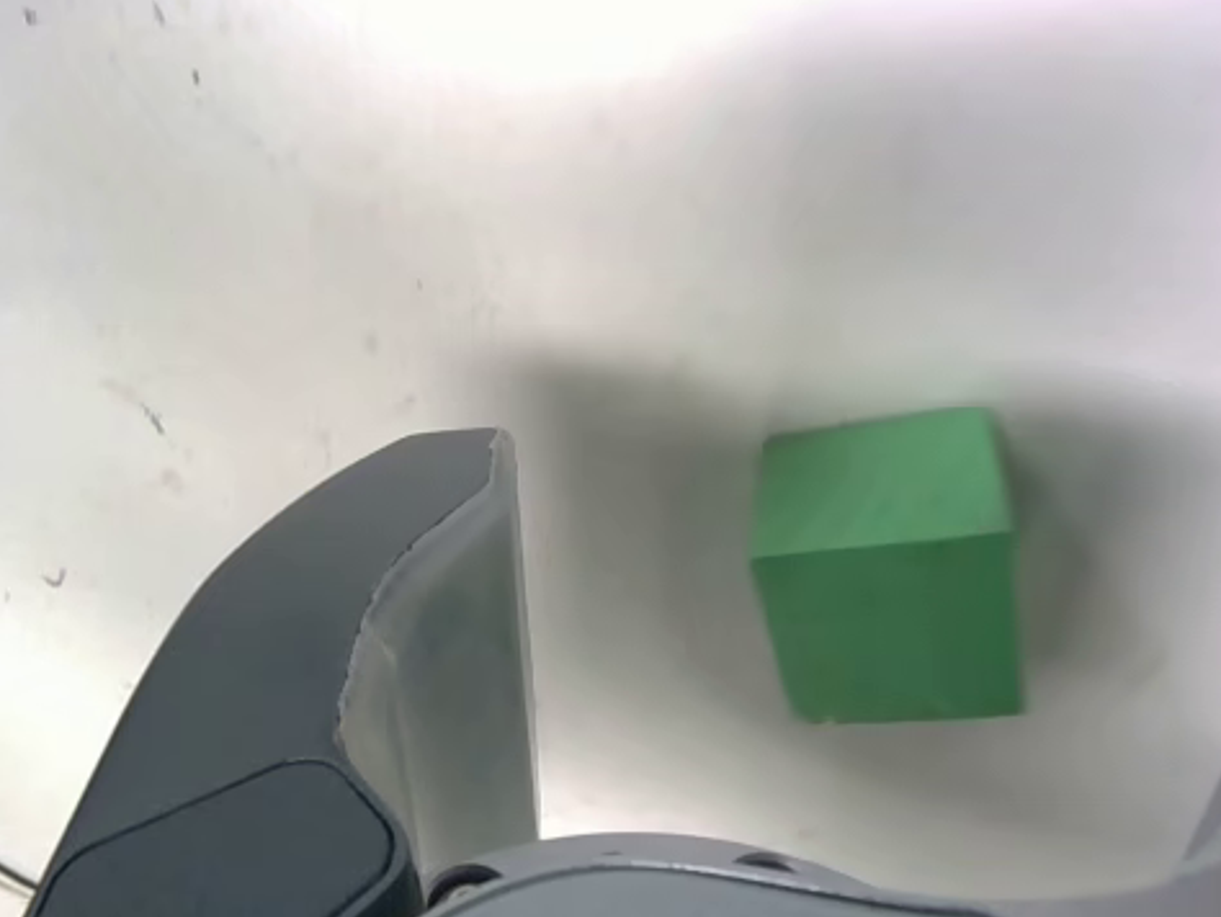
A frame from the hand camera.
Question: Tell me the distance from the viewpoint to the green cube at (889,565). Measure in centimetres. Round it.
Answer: 16 centimetres

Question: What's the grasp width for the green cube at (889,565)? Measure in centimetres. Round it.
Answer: 4 centimetres

